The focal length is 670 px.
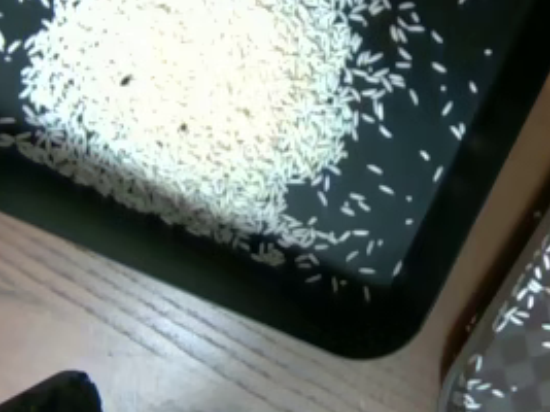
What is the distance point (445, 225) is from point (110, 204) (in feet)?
0.448

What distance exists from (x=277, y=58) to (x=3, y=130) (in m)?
0.112

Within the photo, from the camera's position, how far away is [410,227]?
0.281 metres

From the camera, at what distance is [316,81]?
0.273m

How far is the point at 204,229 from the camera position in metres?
0.289

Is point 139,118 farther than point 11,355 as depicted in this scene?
No

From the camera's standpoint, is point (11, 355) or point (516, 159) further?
point (11, 355)

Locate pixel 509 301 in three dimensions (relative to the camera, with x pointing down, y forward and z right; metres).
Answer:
(0.042, 0.282, 0.102)

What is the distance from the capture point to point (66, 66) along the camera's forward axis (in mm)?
283

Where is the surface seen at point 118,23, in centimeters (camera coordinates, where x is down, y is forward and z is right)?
(-7.2, 27.8, -6.0)

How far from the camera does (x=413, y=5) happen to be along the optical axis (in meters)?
0.264

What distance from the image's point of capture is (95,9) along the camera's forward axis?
0.278 m

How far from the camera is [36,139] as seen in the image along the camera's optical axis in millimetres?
290

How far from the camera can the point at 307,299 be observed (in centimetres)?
28.5

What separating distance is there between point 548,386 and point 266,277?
0.135 m

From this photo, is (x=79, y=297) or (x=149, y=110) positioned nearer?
(x=149, y=110)

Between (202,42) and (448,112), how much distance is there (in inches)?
4.06

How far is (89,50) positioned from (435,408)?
210mm

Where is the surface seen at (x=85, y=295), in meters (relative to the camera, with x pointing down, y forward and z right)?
(0.037, 0.303, -0.076)

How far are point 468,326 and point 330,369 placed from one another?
0.208ft

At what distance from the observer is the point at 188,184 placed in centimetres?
28.6
